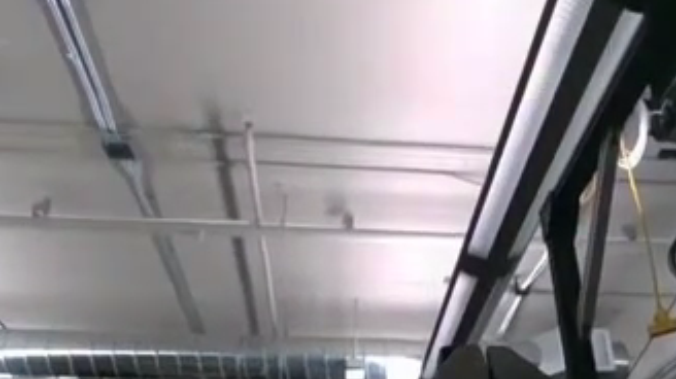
- the depth at the surface at <194, 11> (m)? Round it.
- Around 2.7 m.
- Estimate how far from the lens the surface at <85, 198> is. (Unit: m) Round it.
- Around 3.7 m.
- Which one is closer to the lens, the surface at <172, 213> or the surface at <23, 58>, in this image?
- The surface at <23, 58>.
- The surface at <334, 89> — depth (m)? Round it.
- Around 2.9 m.
- How far does the surface at <85, 262> lie from the point of view of this shot (m)? Round it.
- Around 4.2 m.
- Along the viewing direction, how far away is the surface at <456, 42> (m)? Round it.
- Around 2.6 m.
